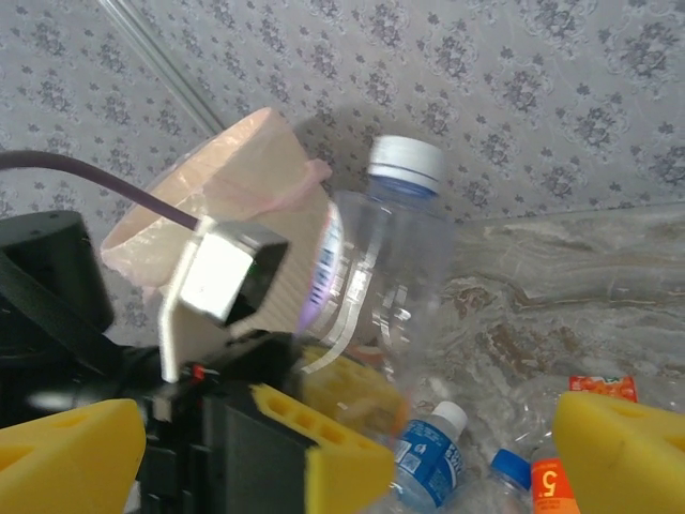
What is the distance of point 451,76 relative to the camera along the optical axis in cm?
48.9

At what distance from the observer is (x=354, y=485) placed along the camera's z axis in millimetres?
154

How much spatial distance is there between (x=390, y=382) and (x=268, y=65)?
57.7 centimetres

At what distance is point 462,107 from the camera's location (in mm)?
511

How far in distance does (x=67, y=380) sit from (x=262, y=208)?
26.0 centimetres

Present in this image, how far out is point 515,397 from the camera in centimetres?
38.8

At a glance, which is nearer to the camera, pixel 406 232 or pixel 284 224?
pixel 406 232

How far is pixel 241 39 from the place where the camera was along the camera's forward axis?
2.039 feet

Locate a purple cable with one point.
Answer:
(96, 178)

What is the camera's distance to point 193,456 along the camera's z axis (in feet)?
0.533

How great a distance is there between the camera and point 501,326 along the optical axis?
456 millimetres

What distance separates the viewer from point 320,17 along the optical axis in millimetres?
523

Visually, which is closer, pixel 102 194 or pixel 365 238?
pixel 365 238

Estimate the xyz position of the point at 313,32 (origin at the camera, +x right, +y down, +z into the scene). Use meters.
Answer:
(-0.041, -0.295, 0.546)

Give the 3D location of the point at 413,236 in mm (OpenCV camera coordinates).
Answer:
(29, -9, 174)

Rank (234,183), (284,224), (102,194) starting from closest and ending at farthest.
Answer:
(234,183) < (284,224) < (102,194)

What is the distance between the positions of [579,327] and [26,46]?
831 millimetres

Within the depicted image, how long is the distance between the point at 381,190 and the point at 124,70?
2.361 feet
